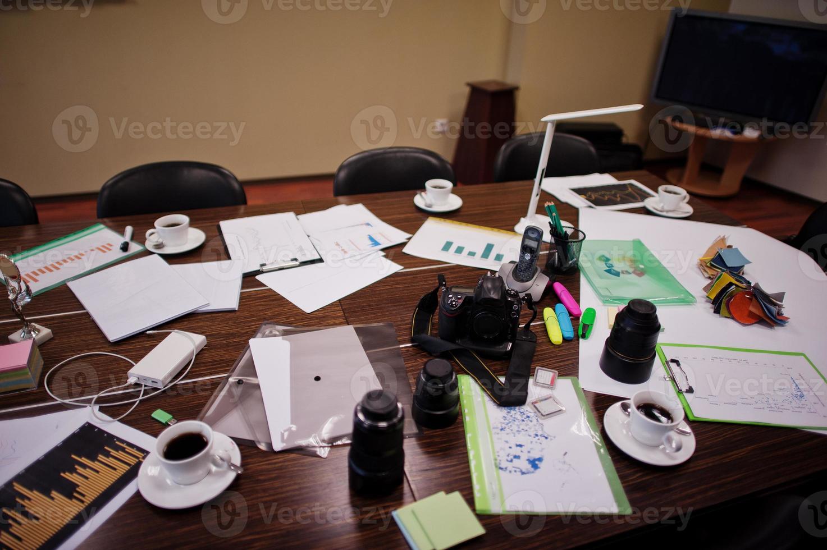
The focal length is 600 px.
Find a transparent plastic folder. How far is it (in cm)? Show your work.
Pixel: (248, 399)
Endpoints: (199, 416), (403, 361)
Size in pixels = √((403 − 199)² + (416 − 361)²) = 211 px
Actual size ≈ 36.5 cm
Distance = focal length × actual size / size in pixels = 600 × 36.5 / 211 = 103.8 cm
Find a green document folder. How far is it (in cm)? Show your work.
Pixel: (629, 274)
Endpoints: (580, 255), (695, 299)
Size in pixels = √((695 − 580)² + (299 − 255)²) = 123 px
Actual size ≈ 28.8 cm
Distance = focal length × actual size / size in pixels = 600 × 28.8 / 123 = 140.5 cm
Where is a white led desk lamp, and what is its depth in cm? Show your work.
Pixel: (544, 161)
Endpoints: (517, 232), (590, 110)
Size in pixels = √((590 − 517)² + (232 − 110)²) = 142 px
Actual size ≈ 37.4 cm
Distance = focal length × actual size / size in pixels = 600 × 37.4 / 142 = 158.0 cm
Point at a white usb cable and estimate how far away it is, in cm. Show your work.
Pixel: (124, 385)
Endpoints: (54, 399), (193, 358)
Size in pixels = √((193 − 54)² + (399 − 358)²) = 145 px
Actual size ≈ 25.0 cm
Distance = focal length × actual size / size in pixels = 600 × 25.0 / 145 = 103.4 cm
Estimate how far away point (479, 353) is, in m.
1.117
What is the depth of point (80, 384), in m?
1.034
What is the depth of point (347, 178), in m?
1.889
